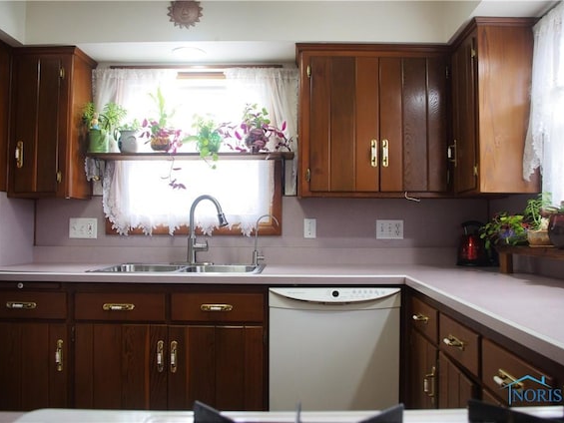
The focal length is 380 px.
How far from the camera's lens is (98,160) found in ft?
8.15

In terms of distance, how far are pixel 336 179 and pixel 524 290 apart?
1120 millimetres

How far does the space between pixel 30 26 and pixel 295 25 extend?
1.59 m

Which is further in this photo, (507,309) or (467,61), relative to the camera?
(467,61)

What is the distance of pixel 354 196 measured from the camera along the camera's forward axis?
7.25 feet

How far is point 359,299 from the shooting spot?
1.79 m

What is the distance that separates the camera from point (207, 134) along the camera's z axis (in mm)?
2296

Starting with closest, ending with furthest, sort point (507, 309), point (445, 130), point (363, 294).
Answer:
1. point (507, 309)
2. point (363, 294)
3. point (445, 130)

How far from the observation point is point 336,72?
2197mm

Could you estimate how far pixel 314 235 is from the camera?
2447mm

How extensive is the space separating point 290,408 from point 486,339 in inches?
44.7

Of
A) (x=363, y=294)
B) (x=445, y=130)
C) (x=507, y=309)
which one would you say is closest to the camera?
(x=507, y=309)

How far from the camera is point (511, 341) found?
966 millimetres

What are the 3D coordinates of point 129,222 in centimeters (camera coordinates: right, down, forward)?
(-99, 7, 248)

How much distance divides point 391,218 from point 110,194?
1.85 metres

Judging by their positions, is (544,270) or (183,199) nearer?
(544,270)

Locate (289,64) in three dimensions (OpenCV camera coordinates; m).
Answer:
(0.05, -0.98, 2.51)

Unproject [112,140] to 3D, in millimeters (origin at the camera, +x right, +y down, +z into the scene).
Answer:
(-1090, -459, 2452)

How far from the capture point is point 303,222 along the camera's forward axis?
8.06 feet

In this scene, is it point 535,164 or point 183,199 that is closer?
point 535,164

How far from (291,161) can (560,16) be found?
1555 millimetres

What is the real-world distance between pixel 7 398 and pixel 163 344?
84 cm

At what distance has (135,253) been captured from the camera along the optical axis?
8.14 feet
